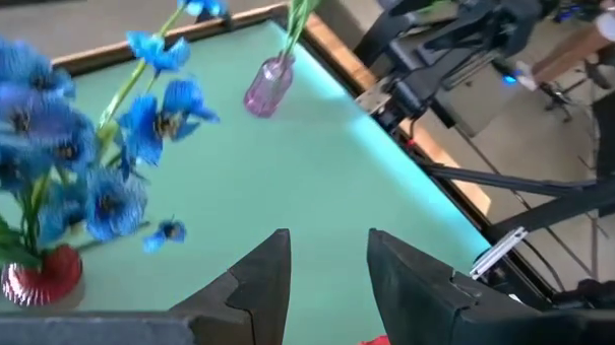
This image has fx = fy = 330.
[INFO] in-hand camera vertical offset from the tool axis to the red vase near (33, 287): down: 4.7 inches
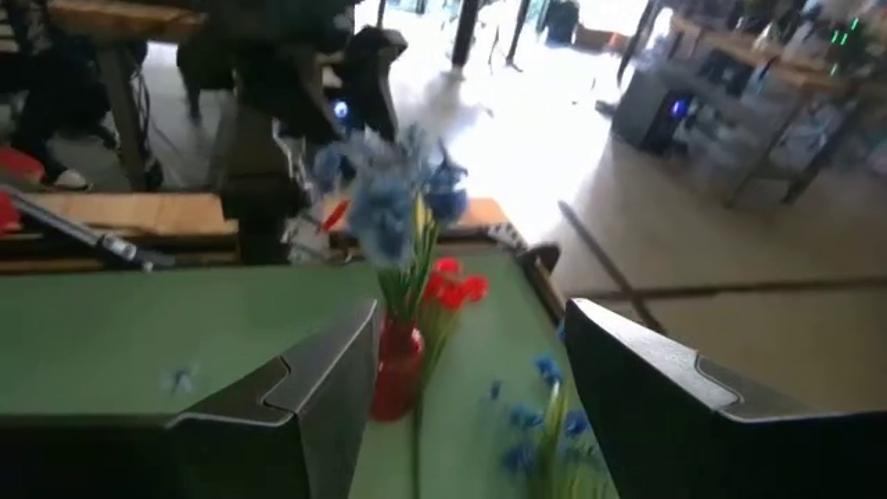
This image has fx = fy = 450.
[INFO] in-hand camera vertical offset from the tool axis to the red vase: down: 6.6 inches
